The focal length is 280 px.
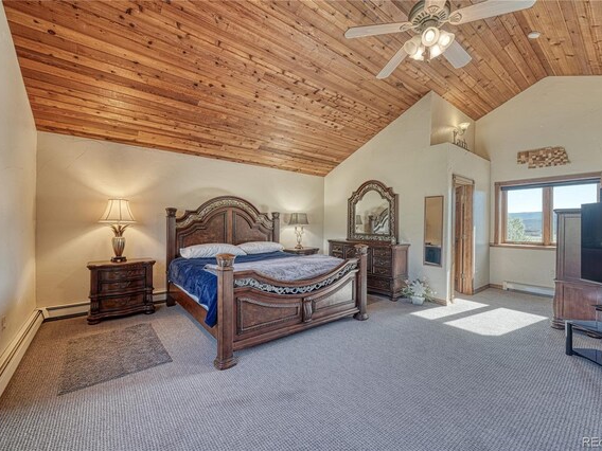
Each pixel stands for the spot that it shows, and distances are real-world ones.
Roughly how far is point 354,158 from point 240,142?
8.01ft

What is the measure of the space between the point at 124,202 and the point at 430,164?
15.2 feet

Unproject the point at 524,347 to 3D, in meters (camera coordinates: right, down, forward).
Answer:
(2.30, 1.26, 2.77)

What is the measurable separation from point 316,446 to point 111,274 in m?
3.26

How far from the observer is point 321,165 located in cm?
607

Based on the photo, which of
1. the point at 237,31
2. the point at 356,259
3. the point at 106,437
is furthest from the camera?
the point at 356,259

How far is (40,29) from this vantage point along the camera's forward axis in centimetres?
255

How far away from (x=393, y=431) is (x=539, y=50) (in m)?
5.33

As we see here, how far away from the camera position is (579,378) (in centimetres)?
219

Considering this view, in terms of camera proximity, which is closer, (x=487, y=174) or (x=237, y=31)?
(x=237, y=31)

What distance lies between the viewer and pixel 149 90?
3.36 metres

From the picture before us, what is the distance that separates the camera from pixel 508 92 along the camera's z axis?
499 cm

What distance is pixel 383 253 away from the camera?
4.70 metres

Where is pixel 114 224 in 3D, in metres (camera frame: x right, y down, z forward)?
(-2.48, -0.01, 3.84)

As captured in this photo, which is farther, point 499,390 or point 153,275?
point 153,275

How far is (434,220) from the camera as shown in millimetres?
4515

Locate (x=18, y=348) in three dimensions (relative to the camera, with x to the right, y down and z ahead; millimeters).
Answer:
(-2536, 1112, 2616)

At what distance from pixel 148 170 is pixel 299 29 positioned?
9.70ft

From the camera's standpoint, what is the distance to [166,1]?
8.26 feet

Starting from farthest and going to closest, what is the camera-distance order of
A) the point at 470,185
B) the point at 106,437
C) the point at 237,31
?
the point at 470,185, the point at 237,31, the point at 106,437

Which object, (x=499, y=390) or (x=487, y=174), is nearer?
(x=499, y=390)

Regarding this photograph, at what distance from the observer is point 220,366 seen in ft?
8.03

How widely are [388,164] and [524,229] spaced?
9.37ft
